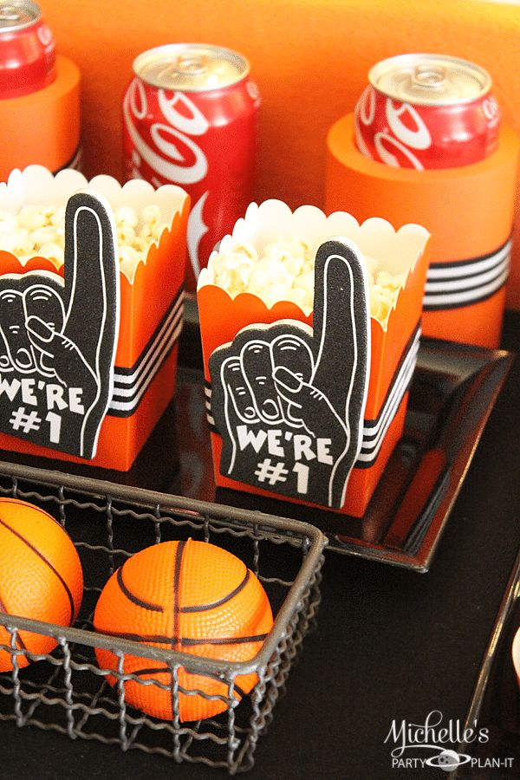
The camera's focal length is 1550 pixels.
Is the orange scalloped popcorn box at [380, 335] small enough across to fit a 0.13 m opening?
yes
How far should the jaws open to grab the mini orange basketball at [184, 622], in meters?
Maybe 0.064 m.
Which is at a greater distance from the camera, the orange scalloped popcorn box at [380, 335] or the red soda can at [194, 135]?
The red soda can is the more distant one.
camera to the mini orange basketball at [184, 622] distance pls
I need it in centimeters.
I'd estimate 54.1 cm.
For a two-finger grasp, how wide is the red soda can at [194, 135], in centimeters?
Probably around 6.6 cm.
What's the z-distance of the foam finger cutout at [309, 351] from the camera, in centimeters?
Its depth is about 61.1 cm.
